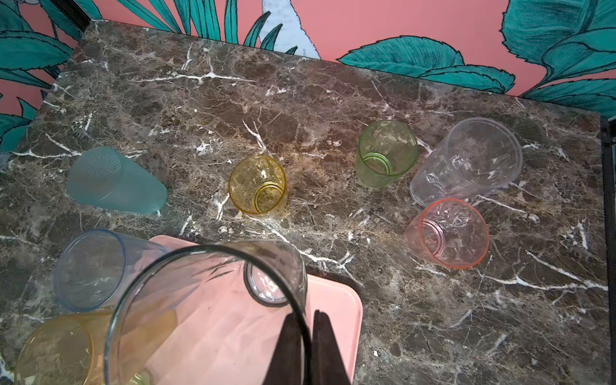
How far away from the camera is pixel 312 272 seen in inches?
14.31

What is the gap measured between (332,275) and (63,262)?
1.136 ft

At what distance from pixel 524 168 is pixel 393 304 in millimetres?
325

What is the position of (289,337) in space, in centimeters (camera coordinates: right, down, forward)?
(-0.6, 4.6, 7.3)

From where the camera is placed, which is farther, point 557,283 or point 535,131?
point 535,131

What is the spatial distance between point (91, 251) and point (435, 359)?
478 mm

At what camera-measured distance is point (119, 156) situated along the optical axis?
0.31 metres

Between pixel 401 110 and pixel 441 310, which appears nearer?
pixel 441 310

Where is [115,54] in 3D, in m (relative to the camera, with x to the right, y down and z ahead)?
(-0.444, -0.297, 0.512)

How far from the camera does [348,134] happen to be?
430 mm

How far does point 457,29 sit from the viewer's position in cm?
37.8

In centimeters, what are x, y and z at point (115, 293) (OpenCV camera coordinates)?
(-21.1, 10.4, 23.5)

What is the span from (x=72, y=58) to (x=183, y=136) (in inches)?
14.09

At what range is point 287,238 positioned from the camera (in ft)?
1.25

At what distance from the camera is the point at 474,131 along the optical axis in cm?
28.1

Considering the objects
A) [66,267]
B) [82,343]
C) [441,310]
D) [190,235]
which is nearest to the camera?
[82,343]

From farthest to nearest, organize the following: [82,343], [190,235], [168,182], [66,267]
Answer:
1. [168,182]
2. [190,235]
3. [66,267]
4. [82,343]

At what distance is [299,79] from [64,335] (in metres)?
0.50

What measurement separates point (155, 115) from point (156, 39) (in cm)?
19.2

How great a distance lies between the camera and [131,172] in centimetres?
32.3

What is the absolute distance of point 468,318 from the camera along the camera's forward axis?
1.101 feet

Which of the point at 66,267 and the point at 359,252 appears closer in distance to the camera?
the point at 66,267

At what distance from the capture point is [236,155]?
0.43 metres
